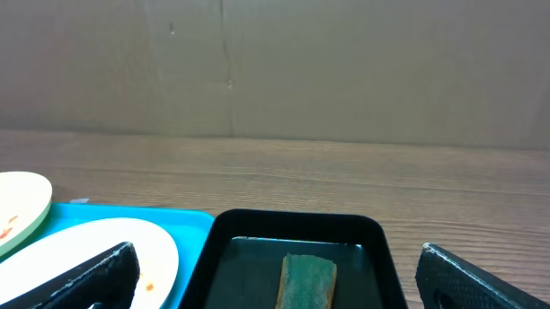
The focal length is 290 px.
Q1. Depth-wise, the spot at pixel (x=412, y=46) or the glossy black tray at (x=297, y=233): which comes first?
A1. glossy black tray at (x=297, y=233)

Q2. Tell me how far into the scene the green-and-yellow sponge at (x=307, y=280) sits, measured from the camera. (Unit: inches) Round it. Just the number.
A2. 11

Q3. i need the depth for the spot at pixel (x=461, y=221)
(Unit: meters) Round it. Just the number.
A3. 0.39

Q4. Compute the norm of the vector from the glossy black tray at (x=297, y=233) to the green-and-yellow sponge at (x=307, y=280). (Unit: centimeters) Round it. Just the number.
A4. 8

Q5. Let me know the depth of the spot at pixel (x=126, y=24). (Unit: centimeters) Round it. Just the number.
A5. 56

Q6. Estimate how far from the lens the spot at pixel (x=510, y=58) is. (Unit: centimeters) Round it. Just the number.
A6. 51

